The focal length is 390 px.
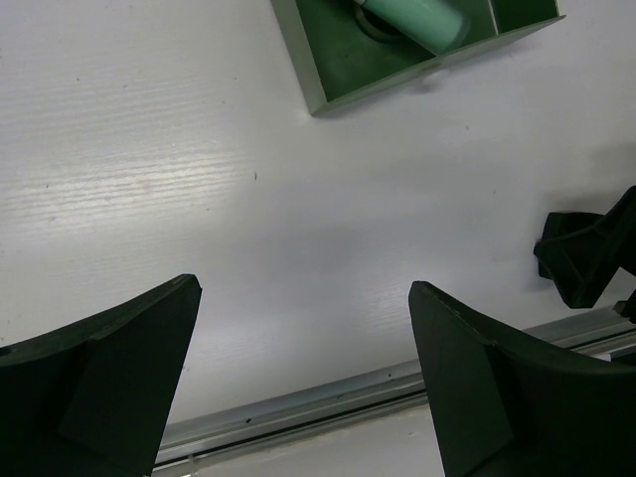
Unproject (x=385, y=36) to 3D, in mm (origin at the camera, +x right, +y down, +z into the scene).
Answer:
(51, -158, 297)

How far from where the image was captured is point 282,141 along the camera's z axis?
0.304 meters

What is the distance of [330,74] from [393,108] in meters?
0.058

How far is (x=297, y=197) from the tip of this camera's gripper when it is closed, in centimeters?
17.1

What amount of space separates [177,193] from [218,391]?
0.531ft

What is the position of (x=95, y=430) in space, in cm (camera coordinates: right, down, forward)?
(-4.8, 4.1, 8.4)

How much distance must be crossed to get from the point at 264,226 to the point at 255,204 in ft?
0.061

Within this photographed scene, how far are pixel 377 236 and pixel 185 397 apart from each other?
0.669 ft

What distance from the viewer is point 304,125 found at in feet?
1.004

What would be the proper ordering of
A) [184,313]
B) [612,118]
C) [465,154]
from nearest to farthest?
1. [184,313]
2. [465,154]
3. [612,118]

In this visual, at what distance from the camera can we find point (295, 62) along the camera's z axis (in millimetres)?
289

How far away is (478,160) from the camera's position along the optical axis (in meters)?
0.340

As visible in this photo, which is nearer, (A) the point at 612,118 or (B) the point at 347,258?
(B) the point at 347,258

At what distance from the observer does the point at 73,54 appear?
26.7cm

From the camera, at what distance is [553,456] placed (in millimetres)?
64

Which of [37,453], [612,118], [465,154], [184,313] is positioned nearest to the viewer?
[37,453]

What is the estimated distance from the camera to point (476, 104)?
0.334 metres

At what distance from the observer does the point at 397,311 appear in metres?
0.342

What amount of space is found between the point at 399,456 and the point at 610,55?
41.5cm

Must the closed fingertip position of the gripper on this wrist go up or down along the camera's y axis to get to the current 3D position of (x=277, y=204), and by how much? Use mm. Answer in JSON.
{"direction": "up", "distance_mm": 47}

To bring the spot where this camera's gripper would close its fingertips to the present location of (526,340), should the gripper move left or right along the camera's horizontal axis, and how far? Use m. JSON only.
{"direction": "right", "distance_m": 0.053}

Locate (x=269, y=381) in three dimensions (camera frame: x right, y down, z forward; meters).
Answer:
(-0.040, 0.116, 0.325)

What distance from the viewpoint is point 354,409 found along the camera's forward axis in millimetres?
351

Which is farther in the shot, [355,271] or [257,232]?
[355,271]

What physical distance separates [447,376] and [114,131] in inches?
10.85

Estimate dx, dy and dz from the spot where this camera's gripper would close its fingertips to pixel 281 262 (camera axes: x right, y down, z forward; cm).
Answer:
(-2.3, 0.0, 16.6)

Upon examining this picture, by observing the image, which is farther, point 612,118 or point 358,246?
point 612,118
